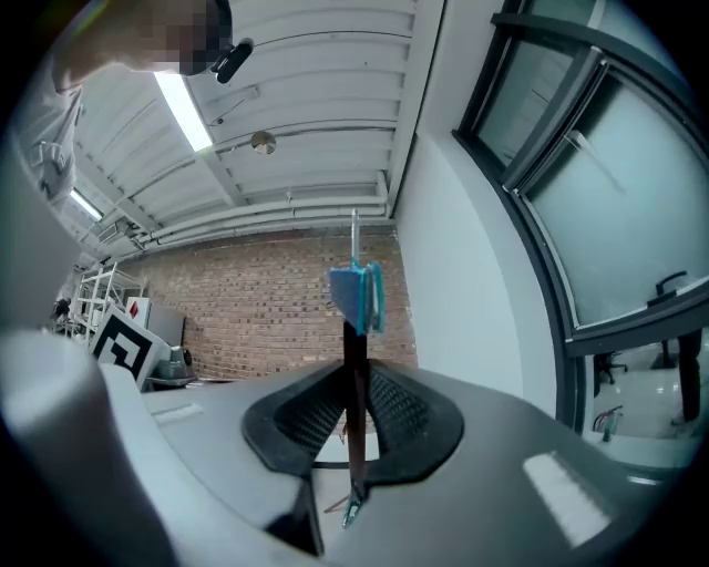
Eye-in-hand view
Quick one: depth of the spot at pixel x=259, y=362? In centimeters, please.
It's roughly 135.7 cm from the lens.
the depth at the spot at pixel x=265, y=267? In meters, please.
The depth is 1.694 m.
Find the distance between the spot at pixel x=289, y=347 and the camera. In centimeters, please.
The spot at pixel x=289, y=347 sits about 142.1 cm away.
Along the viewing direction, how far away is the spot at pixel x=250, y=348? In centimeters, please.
Approximately 139.8 cm.
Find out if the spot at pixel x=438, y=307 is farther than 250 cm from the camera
no
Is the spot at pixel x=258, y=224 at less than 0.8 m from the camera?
no
